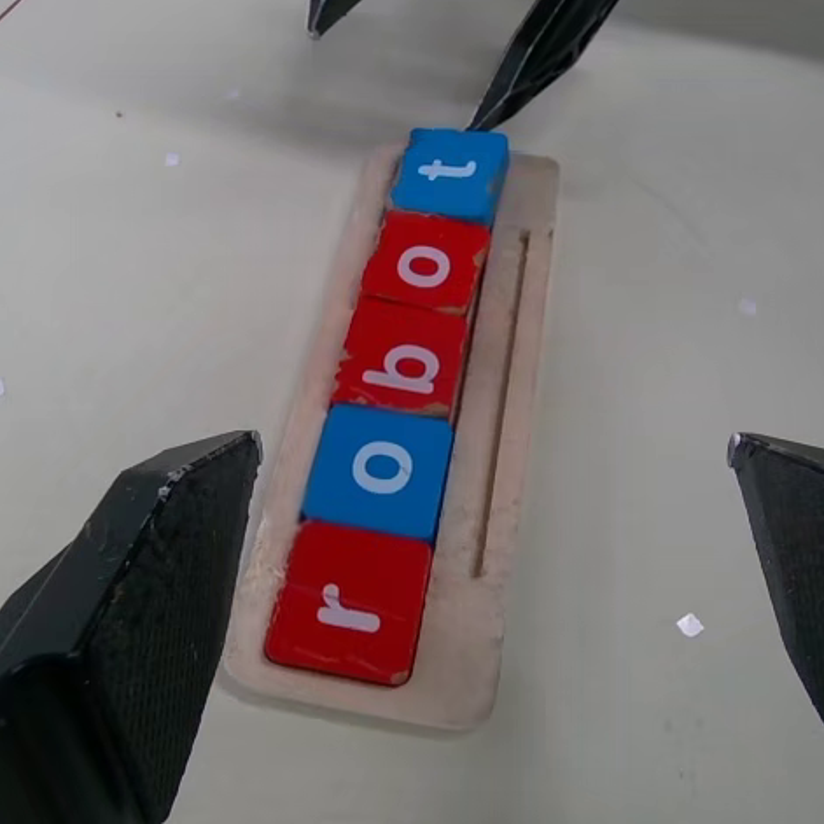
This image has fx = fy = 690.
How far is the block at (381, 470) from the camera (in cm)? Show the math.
Actual size ~ 3.1 cm
Edge pixels: (316, 459), (443, 482)
Size in pixels = sqrt((443 - 316)**2 + (482 - 459)**2) = 129 px
Depth = focal length * actual size / size in pixels = 690 * 3.1 / 129 = 16.6 cm
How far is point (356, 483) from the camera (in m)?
0.16
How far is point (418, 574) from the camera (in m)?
0.15
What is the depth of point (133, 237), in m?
0.21
